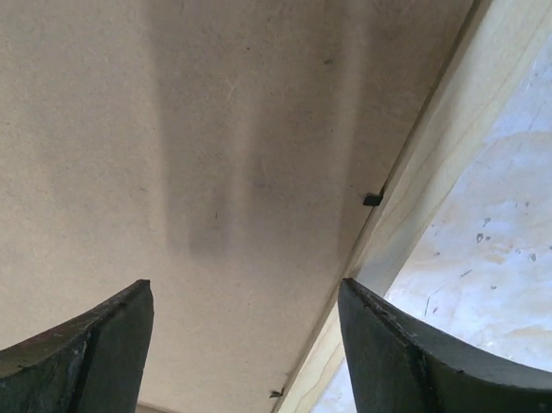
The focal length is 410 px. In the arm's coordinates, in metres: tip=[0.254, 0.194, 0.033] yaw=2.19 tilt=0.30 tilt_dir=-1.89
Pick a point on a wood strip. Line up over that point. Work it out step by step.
Wood strip: at (508, 24)
Spot straight below the gripper: (254, 256)
Offset right in the picture ≈ 0.063 m
Offset up in the picture ≈ 0.087 m
Picture right, in the arm's axes = (cos(yaw), sin(yaw)) = (cos(2.19), sin(2.19)) = (-0.580, 0.814)
Picture up, in the arm's axes = (-sin(yaw), cos(yaw)) = (-0.814, -0.580)
Move = offset right · picture right + offset up · picture up = 0.063 · (-0.580, 0.814) + 0.087 · (-0.814, -0.580) = (-0.107, 0.001) m
Goal = tip + move = (0.254, 0.194) + (-0.107, 0.001) = (0.147, 0.195) m
Length of the move = √((-0.107)² + 0.001²) = 0.107 m
Lined up to begin with (within 0.02 m)? 0.107 ≥ 0.02, so no
